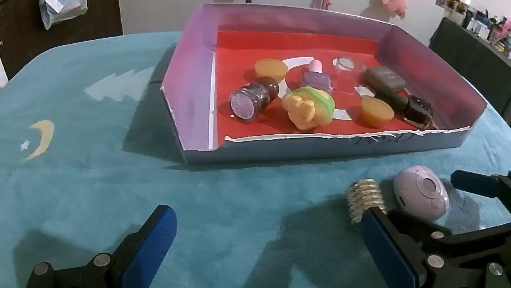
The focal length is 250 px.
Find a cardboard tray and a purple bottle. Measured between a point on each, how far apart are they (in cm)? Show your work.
Cardboard tray: at (452, 118), depth ≈ 24.8 cm
Purple bottle: at (314, 78), depth ≈ 25.6 cm
Gap in the image plane ≈ 19.2 cm
Depth gap = 25.6 - 24.8 = 0.8 cm
Total distance = √(gap in the image plane² + depth gap²) = √(19.2² + 0.8²) = 19.2 cm
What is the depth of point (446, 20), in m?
1.039
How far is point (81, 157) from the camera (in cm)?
17.3
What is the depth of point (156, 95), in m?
0.243
